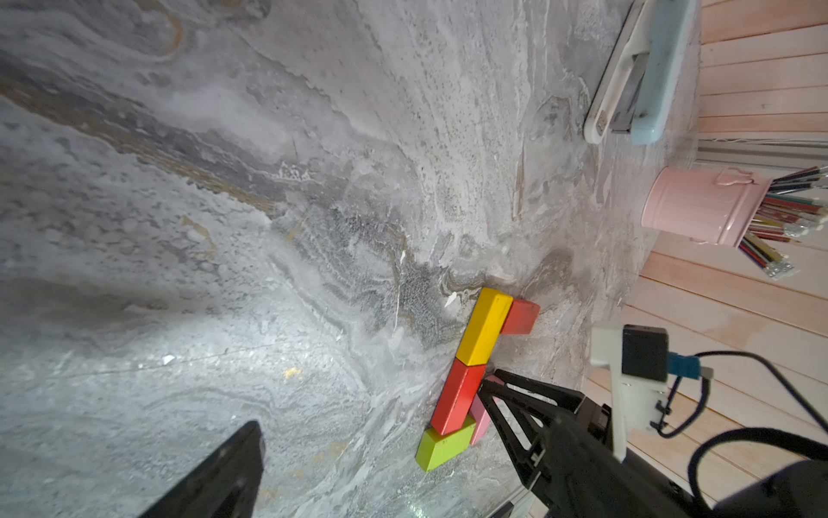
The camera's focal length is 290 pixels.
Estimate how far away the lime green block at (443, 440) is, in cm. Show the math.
True span ≈ 6.3 cm
Edges: (415, 457), (475, 423)
Span in the image = √((475 − 415)² + (457 − 423)²) = 69 px
Distance = focal length × true span / span in the image = 290 × 6.3 / 69 = 26.5 cm
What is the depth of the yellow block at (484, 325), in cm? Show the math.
True span ≈ 6.0 cm
Edges: (468, 365), (498, 291)
Span in the image = √((498 − 468)² + (365 − 291)²) = 80 px
Distance = focal length × true span / span in the image = 290 × 6.0 / 80 = 21.8 cm
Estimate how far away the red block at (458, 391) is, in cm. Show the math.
True span ≈ 5.9 cm
Edges: (442, 434), (469, 366)
Span in the image = √((469 − 442)² + (434 − 366)²) = 73 px
Distance = focal length × true span / span in the image = 290 × 5.9 / 73 = 23.4 cm
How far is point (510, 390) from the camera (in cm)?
25.8
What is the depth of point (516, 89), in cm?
17.8
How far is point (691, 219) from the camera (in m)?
0.415
